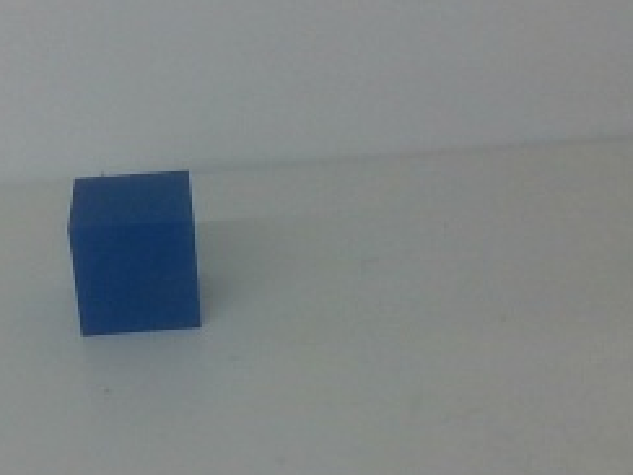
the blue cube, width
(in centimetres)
Something like 4.9 cm.
